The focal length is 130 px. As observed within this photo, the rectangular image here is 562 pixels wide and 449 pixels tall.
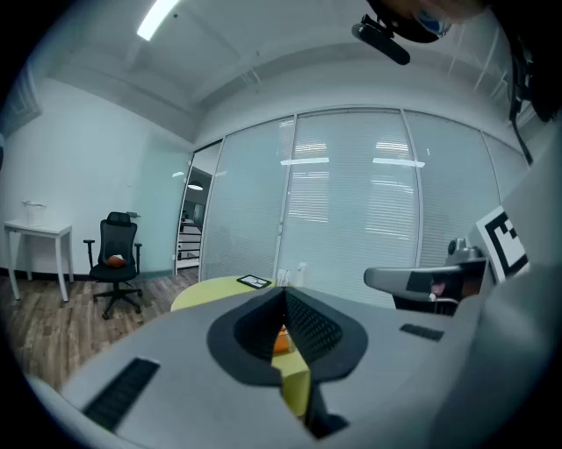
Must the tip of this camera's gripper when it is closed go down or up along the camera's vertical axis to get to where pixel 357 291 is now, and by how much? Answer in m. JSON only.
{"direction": "down", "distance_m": 0.443}

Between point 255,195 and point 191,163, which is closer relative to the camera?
point 255,195

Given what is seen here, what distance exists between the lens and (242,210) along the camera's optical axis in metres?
1.341

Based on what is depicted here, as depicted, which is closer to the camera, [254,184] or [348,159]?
[348,159]

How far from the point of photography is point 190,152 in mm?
1992

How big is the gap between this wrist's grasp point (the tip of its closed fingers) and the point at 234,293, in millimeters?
734

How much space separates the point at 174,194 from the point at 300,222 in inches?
86.45

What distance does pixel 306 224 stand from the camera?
3.435ft

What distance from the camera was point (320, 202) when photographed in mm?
1021

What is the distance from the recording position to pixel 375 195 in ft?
2.782

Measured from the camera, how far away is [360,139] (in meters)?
0.918

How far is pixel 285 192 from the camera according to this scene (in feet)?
3.750

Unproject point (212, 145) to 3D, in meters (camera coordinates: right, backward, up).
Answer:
(-1.116, -1.843, 1.295)

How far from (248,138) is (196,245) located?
2571mm

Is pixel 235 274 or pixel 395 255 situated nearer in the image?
pixel 395 255

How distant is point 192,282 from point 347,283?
90.83 inches

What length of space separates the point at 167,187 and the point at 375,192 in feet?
9.030

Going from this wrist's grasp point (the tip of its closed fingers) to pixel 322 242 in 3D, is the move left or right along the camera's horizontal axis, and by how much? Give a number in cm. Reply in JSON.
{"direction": "right", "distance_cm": 31.2}

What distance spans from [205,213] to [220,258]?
2.109ft

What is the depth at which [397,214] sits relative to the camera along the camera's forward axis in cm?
76.8

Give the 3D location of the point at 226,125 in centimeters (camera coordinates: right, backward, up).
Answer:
(-85.6, -169.8, 153.3)

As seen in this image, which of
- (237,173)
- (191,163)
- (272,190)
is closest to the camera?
(272,190)

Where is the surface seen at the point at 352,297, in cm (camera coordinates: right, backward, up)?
(52.5, -82.6, -54.6)

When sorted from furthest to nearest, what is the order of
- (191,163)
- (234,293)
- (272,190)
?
(191,163) > (272,190) > (234,293)

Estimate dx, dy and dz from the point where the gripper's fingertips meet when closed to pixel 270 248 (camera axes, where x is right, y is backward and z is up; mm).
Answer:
(-106, -1052, -170)

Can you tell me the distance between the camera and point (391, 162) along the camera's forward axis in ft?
2.639
